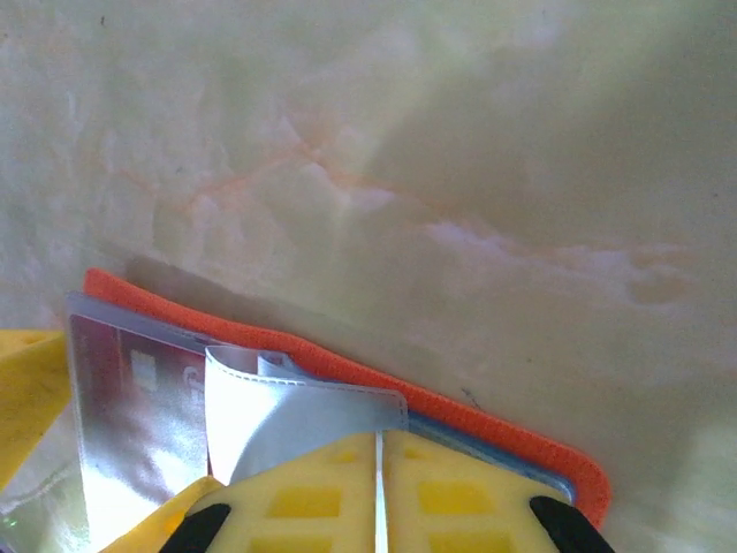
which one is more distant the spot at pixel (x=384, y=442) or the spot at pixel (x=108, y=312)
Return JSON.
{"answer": "spot at pixel (x=108, y=312)"}
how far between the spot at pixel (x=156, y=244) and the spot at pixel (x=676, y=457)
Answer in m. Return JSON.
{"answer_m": 0.130}
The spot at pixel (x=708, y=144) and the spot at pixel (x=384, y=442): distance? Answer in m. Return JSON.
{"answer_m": 0.069}
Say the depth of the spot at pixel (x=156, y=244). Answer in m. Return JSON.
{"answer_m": 0.127}
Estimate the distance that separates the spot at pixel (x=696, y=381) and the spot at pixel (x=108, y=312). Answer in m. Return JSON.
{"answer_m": 0.134}
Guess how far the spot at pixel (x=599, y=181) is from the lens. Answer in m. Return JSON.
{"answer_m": 0.068}
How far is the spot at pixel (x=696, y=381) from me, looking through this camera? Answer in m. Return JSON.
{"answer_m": 0.068}
